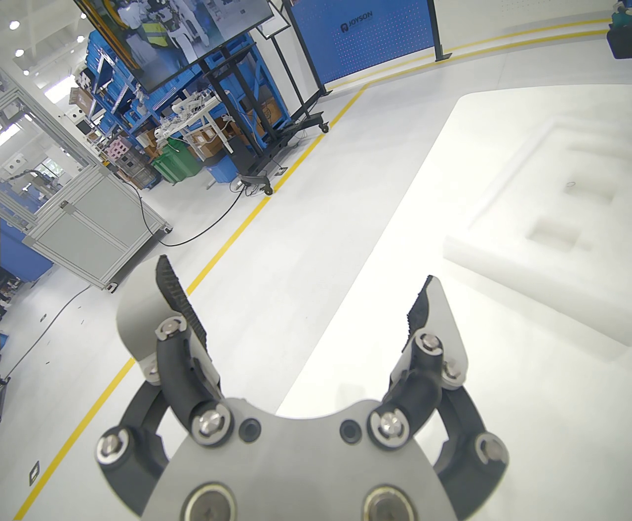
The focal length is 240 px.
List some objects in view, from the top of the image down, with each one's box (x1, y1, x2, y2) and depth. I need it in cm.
large display screen: [75, 0, 272, 92], 129.7 cm
blue pegboard panel: [292, 0, 433, 83], 265.0 cm
blue storage rack: [86, 31, 291, 151], 312.4 cm
black rolling stand: [199, 40, 329, 195], 219.4 cm
grey machine cabinet: [0, 69, 171, 291], 215.5 cm
cardboard box: [69, 87, 93, 115], 342.1 cm
small white table: [158, 96, 234, 161], 219.7 cm
cardboard box: [247, 97, 282, 137], 286.6 cm
cardboard box: [191, 118, 232, 158], 266.7 cm
cardboard box: [136, 129, 157, 148], 401.7 cm
green plastic bin: [152, 138, 202, 184], 388.4 cm
cardboard box: [144, 146, 160, 160], 433.3 cm
blue plastic bin: [207, 156, 237, 183], 276.5 cm

